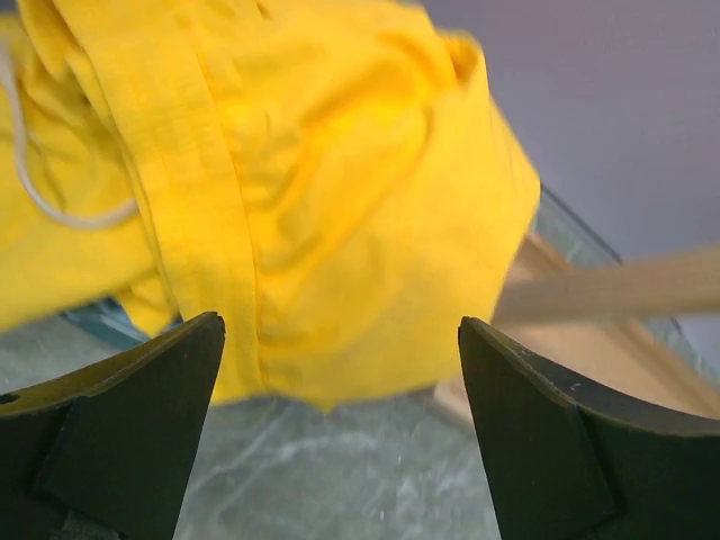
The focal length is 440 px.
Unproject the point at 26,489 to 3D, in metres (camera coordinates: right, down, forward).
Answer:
(-0.049, 0.032, 0.064)

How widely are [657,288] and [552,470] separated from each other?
0.947 feet

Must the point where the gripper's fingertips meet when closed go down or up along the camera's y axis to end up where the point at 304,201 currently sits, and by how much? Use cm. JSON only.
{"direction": "up", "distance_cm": 5.4}

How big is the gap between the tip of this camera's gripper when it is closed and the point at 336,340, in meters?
0.086

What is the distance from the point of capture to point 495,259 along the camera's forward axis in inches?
9.92

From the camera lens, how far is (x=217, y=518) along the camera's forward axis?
375 millimetres

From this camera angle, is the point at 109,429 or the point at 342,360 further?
the point at 342,360

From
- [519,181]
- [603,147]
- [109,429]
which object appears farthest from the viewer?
[603,147]

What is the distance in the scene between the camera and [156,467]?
103 mm

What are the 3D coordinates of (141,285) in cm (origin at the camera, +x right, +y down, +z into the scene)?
(-12.5, 0.7, 25.2)

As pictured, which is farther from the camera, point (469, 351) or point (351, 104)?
point (351, 104)

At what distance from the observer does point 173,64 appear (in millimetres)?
209

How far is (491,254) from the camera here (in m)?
0.249

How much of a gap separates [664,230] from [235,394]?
0.608 metres

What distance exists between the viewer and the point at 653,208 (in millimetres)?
576

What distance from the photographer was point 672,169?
1.684 ft

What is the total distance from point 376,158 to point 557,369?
149 mm

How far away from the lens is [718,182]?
19.79 inches

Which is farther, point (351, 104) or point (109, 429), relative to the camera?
point (351, 104)

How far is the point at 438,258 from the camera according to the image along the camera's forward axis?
0.760ft

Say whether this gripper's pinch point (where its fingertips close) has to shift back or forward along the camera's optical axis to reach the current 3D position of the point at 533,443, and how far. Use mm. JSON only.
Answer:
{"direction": "back", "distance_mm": 62}

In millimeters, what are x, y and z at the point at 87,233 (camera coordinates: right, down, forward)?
(-149, -22, 240)

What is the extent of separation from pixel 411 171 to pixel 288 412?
0.286 m

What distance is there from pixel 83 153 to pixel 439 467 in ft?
1.423

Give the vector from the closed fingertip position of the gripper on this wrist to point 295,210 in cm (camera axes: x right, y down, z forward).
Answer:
(-2.7, -5.0, 7.9)

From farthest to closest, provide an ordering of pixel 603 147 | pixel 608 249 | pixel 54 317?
pixel 608 249, pixel 603 147, pixel 54 317

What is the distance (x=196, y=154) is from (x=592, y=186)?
0.547m
